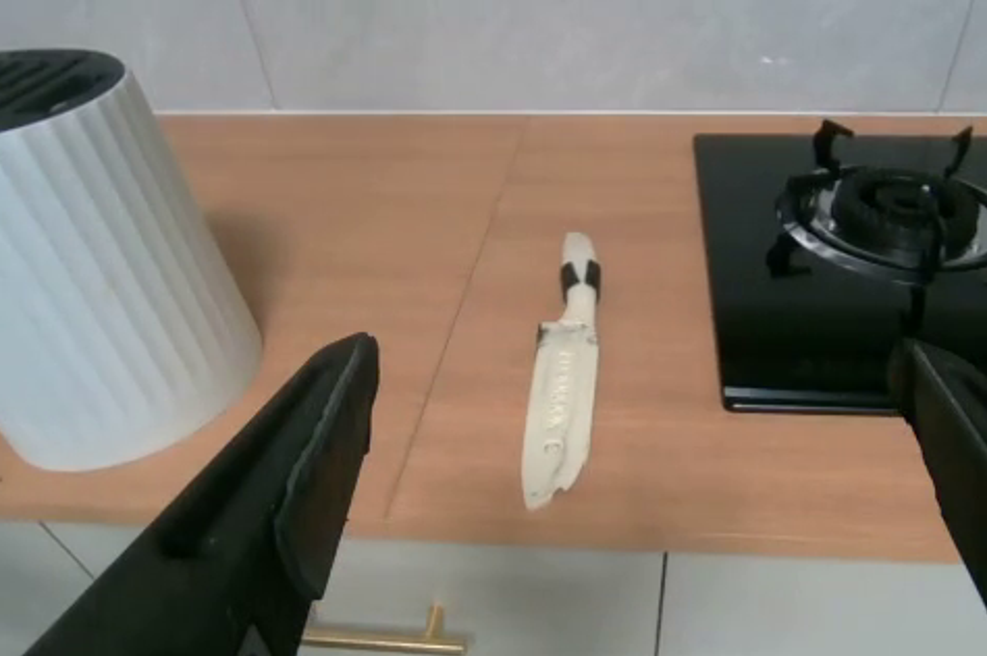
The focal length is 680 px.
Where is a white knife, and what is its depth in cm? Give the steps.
Location: (557, 436)
Endpoints: (534, 369), (596, 376)
Apparent size = sqrt((596 - 534)^2 + (376 - 369)^2) = 62 px
Real size: about 3.9 cm
Distance from the camera = focal length * real size / apparent size = 680 * 3.9 / 62 = 42.8 cm
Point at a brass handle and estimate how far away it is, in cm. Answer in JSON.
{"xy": [414, 642], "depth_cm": 49.0}
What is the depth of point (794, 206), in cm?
59.1
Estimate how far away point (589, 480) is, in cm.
38.9
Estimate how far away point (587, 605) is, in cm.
48.4
